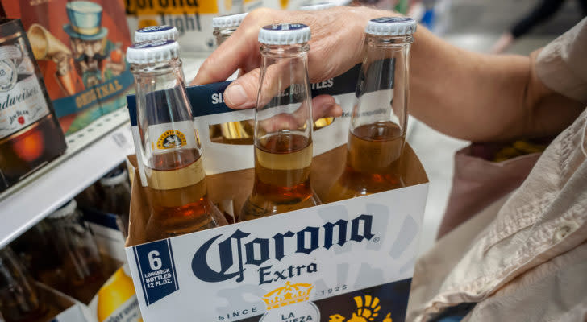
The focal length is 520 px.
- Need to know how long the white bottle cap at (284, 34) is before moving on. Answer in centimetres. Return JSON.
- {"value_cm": 2.9}
